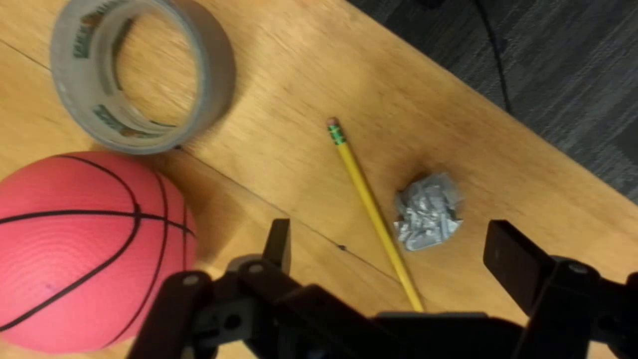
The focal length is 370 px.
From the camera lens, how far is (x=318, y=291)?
0.096 meters

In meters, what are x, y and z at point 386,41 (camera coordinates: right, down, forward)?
(0.041, -0.089, 0.230)

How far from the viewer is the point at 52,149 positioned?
0.272m

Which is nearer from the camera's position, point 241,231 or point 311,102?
point 311,102

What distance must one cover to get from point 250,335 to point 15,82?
0.266 meters

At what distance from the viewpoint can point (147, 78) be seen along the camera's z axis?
249mm

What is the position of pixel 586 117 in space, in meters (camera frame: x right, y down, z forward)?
(0.800, -0.194, 1.103)

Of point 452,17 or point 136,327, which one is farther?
point 452,17

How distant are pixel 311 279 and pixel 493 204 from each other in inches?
5.86

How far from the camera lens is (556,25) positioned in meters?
1.019

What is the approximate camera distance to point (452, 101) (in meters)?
0.239

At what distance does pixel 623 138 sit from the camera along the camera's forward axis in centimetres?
111.9

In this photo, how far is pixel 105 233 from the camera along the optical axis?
186 mm

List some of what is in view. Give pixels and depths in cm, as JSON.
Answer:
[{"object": "ball", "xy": [89, 259], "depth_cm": 18.1}, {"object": "yellow pencil", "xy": [366, 194], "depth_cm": 25.9}, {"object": "crumpled silver wad", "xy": [428, 212], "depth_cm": 24.4}, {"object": "grey tape roll", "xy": [219, 74], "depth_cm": 21.3}]

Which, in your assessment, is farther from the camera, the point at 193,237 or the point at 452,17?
the point at 452,17

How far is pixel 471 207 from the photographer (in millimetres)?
263

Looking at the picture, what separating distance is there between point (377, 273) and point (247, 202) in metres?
0.115

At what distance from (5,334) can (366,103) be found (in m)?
0.236
